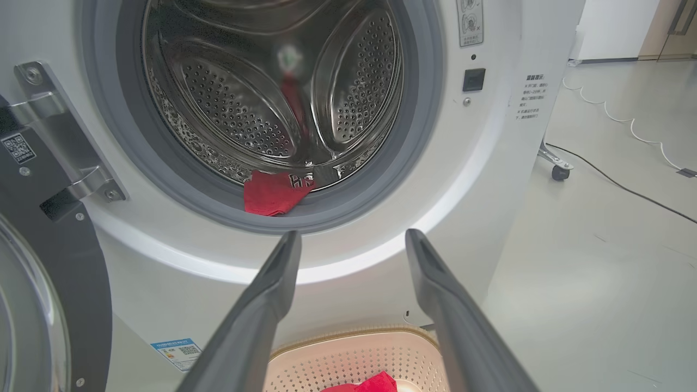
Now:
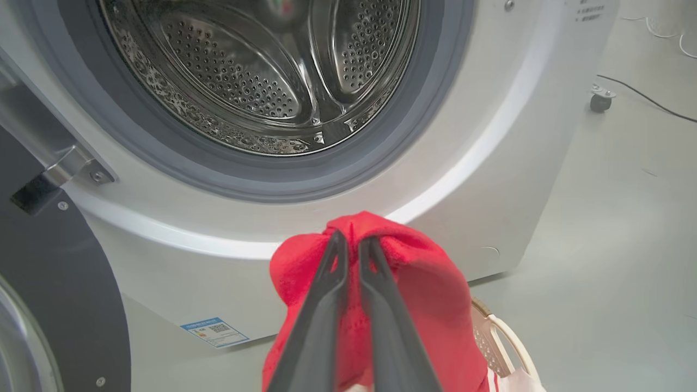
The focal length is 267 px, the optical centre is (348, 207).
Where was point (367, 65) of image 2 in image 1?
[358, 121]
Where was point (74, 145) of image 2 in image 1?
[98, 165]
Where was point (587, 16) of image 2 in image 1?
[526, 115]
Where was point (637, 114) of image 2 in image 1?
[591, 185]
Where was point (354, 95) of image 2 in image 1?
[344, 144]
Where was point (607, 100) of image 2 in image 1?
[566, 171]
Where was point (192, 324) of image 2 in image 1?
[163, 343]
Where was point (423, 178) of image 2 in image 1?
[395, 225]
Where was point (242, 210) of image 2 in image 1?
[233, 237]
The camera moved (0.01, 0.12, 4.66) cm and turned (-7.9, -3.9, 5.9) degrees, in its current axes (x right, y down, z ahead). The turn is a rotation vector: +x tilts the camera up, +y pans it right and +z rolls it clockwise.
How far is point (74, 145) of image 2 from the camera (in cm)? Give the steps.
Match in image 1: (98, 165)
Lens distortion: too large to triangulate
Estimated depth ≈ 21.5 cm
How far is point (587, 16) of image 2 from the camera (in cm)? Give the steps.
Match in image 1: (526, 115)
Lens distortion: too large to triangulate
Estimated depth ≈ 20.9 cm
